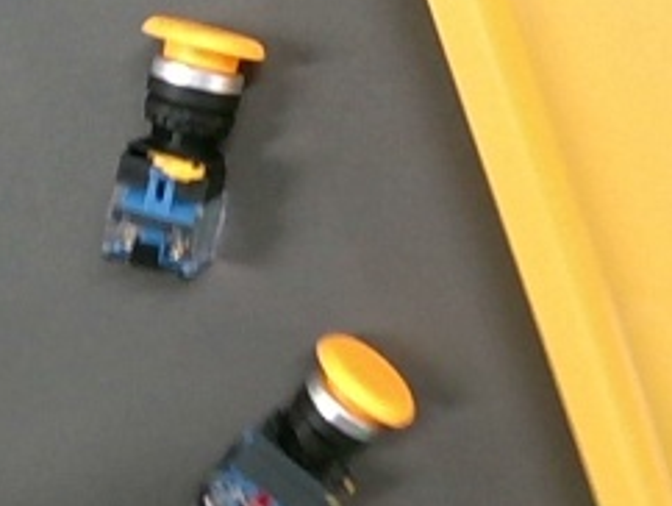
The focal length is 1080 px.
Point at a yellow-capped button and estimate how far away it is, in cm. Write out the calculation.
Pixel: (365, 379)
Edge pixels: (317, 344), (412, 420)
Apparent size = √((412 - 317)² + (420 - 344)²) = 122 px
Real size ≈ 4.0 cm
Depth = focal length × real size / apparent size = 1080 × 4.0 / 122 = 35.4 cm
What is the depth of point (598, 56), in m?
0.351
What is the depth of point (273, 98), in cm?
36.1
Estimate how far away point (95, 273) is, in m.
0.375
